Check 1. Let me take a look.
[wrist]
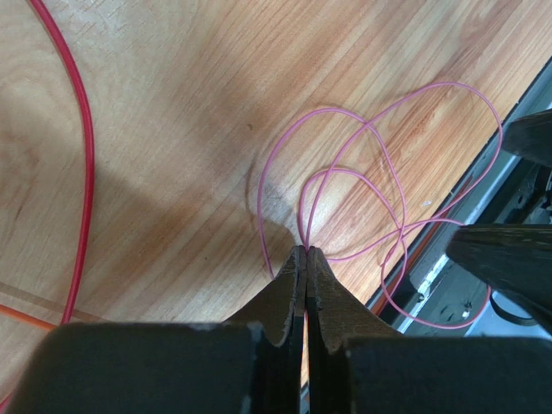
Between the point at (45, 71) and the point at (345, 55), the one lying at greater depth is the point at (345, 55).
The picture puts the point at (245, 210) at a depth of 13.0 centimeters.
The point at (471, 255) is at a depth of 11.0 centimeters.
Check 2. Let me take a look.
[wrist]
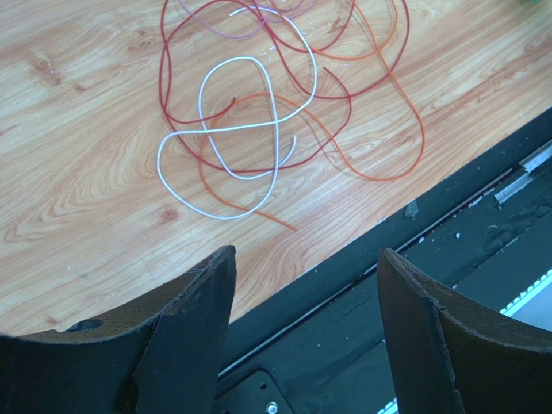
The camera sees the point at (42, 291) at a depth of 33.7 centimeters.
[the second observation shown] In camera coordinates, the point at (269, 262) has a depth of 36.5 centimeters.
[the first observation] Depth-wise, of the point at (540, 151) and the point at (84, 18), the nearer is the point at (84, 18).
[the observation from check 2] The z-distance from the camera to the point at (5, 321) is 33.2 centimeters.
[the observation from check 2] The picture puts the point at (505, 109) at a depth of 41.5 centimeters.
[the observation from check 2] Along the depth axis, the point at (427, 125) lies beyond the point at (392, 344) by 28.3 centimeters.
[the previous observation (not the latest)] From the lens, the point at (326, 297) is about 9.0 centimeters away.
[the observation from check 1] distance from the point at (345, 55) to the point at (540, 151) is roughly 8.4 centimeters
